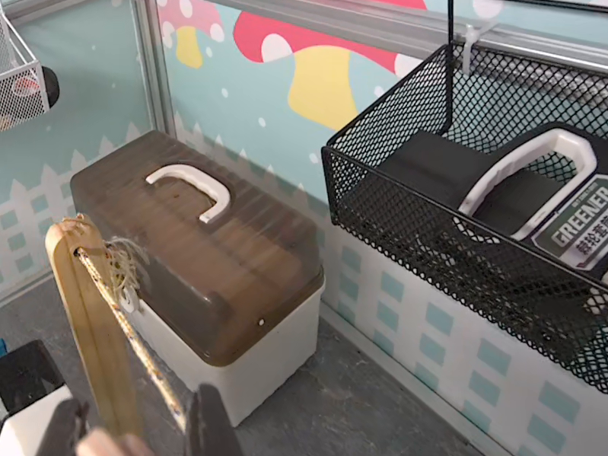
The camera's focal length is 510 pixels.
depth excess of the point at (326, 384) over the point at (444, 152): 27.8 cm
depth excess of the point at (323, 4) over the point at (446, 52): 7.7 cm
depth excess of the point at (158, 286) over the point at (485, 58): 13.2 cm
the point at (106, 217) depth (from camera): 62.4 cm
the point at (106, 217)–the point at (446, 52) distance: 41.1 cm
